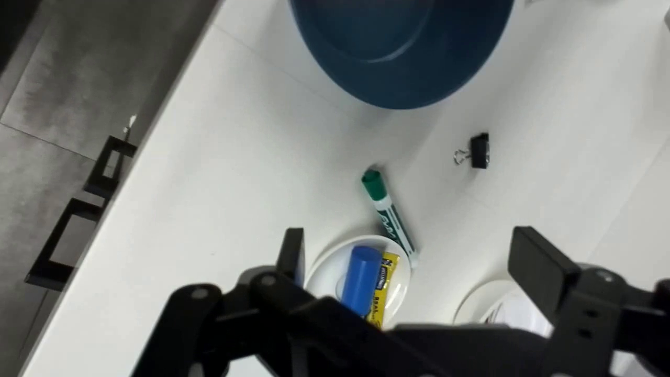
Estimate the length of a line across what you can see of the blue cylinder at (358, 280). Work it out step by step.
True size ≈ 3.0 cm
Edge pixels: (345, 277), (376, 284)
Apparent size = sqrt((376 - 345)^2 + (284 - 277)^2) = 32 px
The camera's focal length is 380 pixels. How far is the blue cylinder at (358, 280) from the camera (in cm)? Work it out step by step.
Depth = focal length * true size / apparent size = 380 * 3.0 / 32 = 35.6 cm
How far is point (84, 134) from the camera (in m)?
1.00
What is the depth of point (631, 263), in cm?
60.8
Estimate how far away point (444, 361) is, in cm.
8.3
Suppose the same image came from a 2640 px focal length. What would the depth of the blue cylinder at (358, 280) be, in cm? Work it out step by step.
Depth = focal length * true size / apparent size = 2640 * 3.0 / 32 = 247.5 cm
